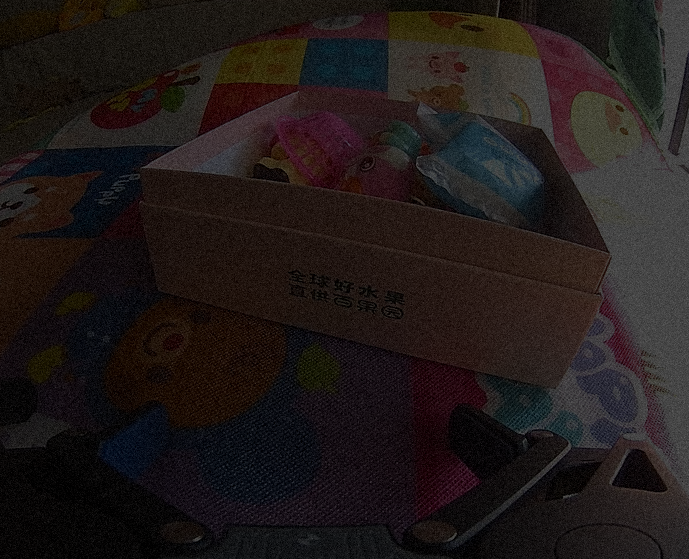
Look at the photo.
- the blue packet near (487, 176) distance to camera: 19.8cm.
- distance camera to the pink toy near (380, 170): 22.4cm.
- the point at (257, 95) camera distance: 44.3cm.
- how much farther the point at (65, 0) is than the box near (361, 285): 105.1cm.
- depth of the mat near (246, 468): 13.4cm.
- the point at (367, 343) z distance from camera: 18.3cm.
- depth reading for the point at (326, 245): 16.2cm.
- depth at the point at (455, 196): 19.7cm.
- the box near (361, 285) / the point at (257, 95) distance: 36.2cm.
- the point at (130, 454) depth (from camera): 8.8cm.
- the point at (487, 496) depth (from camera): 6.3cm.
